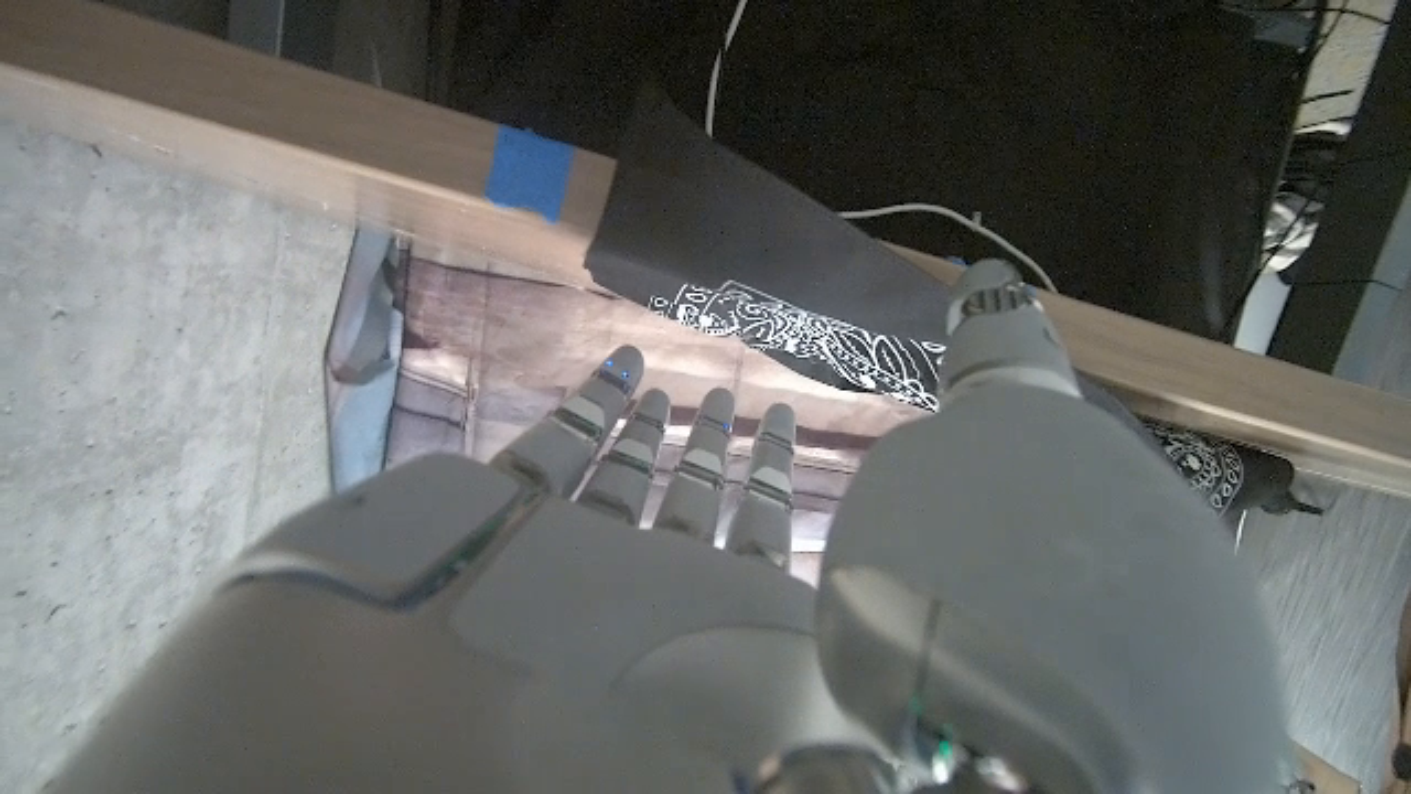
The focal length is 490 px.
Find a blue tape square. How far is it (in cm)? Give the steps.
Location: (532, 170)
Endpoints: (492, 166), (567, 182)
Size in pixels = sqrt((567 - 492)^2 + (182 - 166)^2) = 77 px
True size ≈ 2.5 cm
Distance = focal length * true size / size in pixels = 490 * 2.5 / 77 = 15.9 cm
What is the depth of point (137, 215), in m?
0.468
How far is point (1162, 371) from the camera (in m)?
0.186
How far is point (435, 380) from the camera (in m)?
0.879
